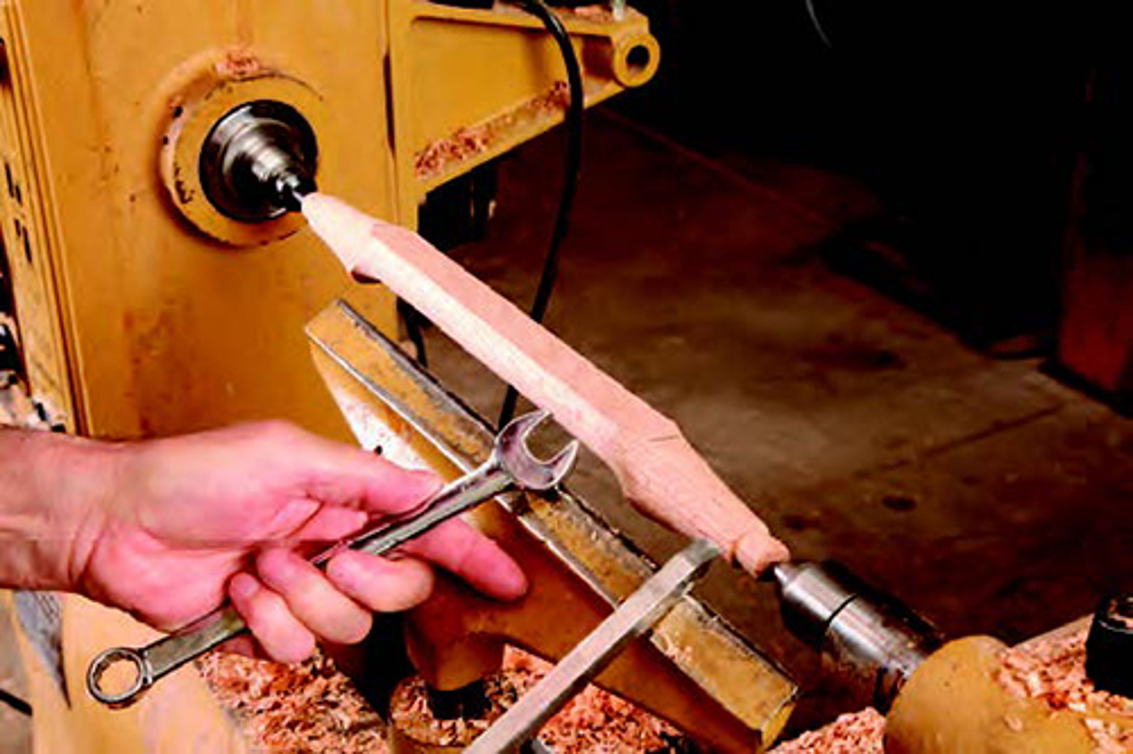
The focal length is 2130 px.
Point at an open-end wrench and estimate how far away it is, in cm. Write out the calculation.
Position in the image: (372, 540)
Edges: (91, 693), (576, 444)
Size in pixels = sqrt((576 - 91)**2 + (693 - 444)**2) = 545 px
Real size ~ 18.5 cm
Distance = focal length * real size / size in pixels = 2130 * 18.5 / 545 = 72.3 cm
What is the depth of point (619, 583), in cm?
71.2
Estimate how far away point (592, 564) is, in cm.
71.6
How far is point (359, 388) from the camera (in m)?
0.82
